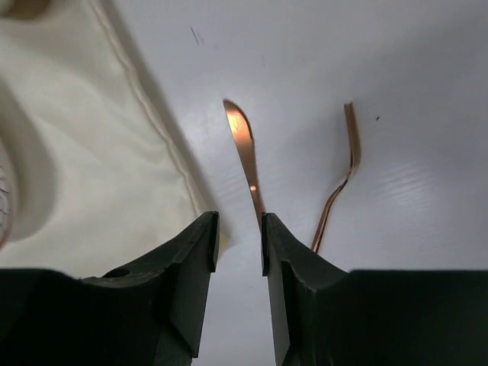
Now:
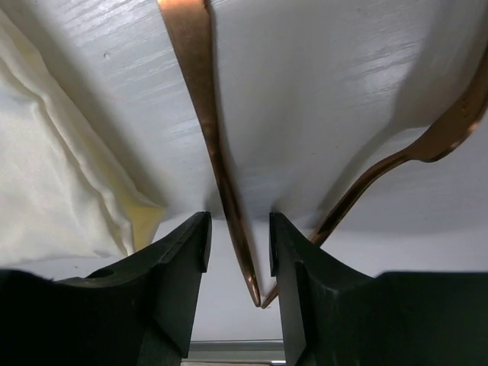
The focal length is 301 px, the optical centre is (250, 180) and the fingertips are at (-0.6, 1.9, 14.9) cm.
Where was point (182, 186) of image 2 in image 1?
[239, 226]
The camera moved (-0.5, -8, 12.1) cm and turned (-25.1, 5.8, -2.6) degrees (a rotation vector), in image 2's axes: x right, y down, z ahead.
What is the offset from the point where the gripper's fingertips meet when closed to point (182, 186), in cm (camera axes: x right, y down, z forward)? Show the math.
Match in image 1: (239, 226)
Lens distortion: small
With the camera's turn undone = (239, 226) rotated by (25.1, -5.8, 2.6) degrees = (208, 90)
Shift in y = 90 - 186 = -96 px
Pixels from centre = 90 - 180 = -90 px
Depth = (focal length × move down - pixels from centre × move ahead) / shift = (301 × (-8) - (-90) × 12.1) / (-96) = (-2408 - (-1089)) / (-96) = -1319 / (-96) = 13.7 cm
Right of the camera = (x - centre x) × depth / focal length = (182 - 250) × 13.7 / 301 = -3.1 cm
Down from the camera = (y - centre y) × depth / focal length = (186 - 180) × 13.7 / 301 = 0.3 cm
From the fingertips = (right, down, depth) - fingertips = (-3.1, 0.3, 13.7) - (-0.6, 1.9, 14.9) = (-2.5, -1.6, -1.2) cm
Between the fingers? no
